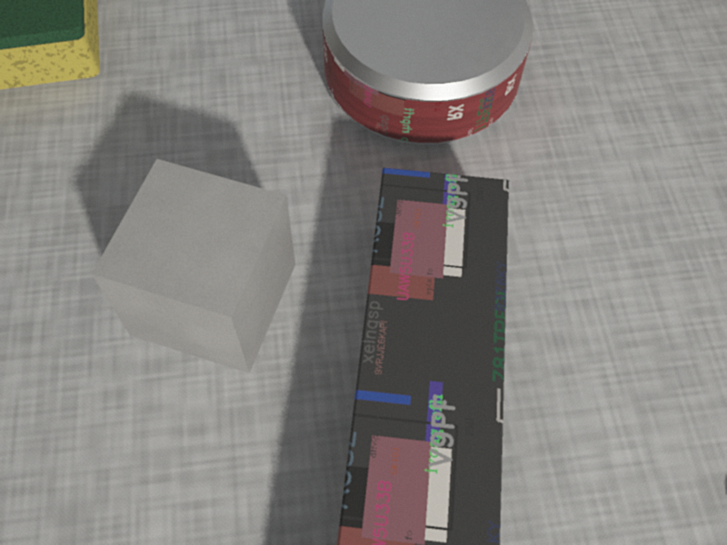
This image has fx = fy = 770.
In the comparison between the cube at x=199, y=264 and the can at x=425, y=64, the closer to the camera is the cube.
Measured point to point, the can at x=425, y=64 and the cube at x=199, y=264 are 0.12m apart.
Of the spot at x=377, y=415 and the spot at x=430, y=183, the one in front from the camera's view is the spot at x=377, y=415.
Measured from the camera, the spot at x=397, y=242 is 0.26m away.
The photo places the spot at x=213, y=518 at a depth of 0.25m.
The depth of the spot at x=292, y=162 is 0.32m.
